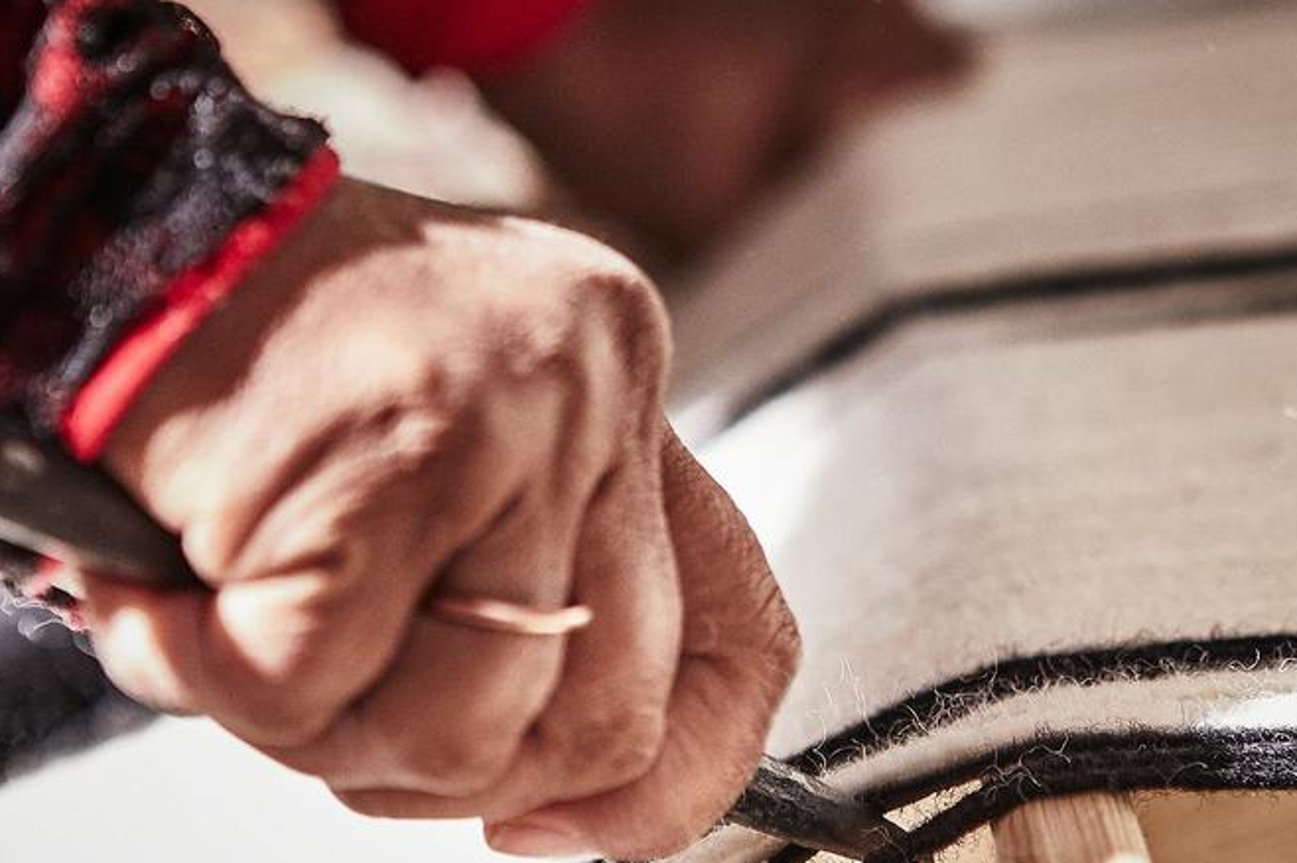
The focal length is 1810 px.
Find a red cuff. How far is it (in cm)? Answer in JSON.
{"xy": [186, 310], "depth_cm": 32.6}
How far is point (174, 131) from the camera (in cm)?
33.8
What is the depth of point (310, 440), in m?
0.318
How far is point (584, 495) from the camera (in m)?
0.341
